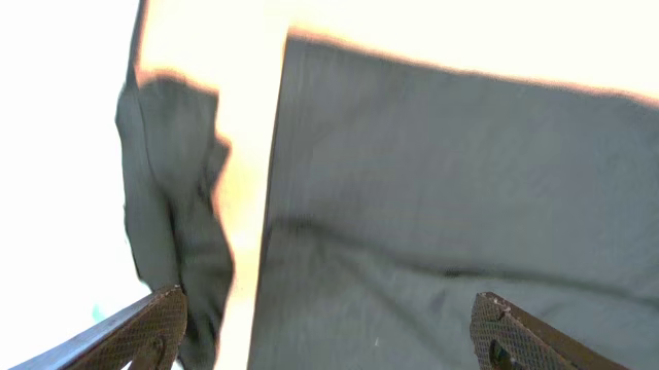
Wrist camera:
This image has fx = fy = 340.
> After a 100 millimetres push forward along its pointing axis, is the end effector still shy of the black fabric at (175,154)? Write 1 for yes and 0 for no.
1
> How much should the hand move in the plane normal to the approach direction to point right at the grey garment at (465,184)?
It's 119 millimetres to the right and 57 millimetres down.
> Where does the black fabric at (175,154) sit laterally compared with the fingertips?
It comes to 119 millimetres to the left.
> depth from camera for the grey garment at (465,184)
Depth: 295 millimetres.
